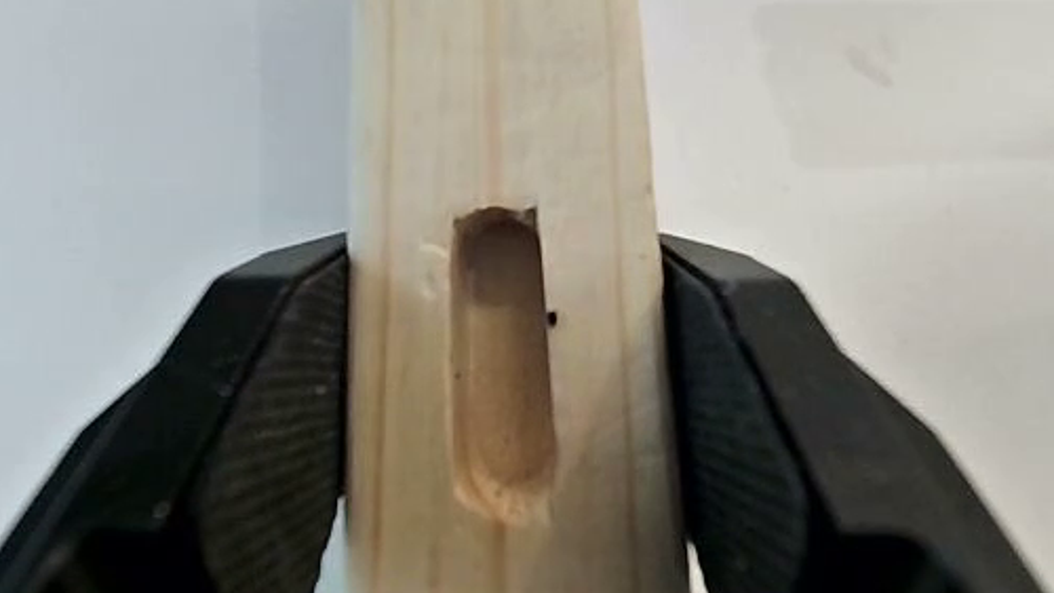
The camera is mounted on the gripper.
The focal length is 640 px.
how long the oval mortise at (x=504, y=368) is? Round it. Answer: around 4 cm
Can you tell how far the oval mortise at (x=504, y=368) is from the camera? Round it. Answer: around 8 cm
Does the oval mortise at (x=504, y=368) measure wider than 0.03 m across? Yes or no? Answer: no
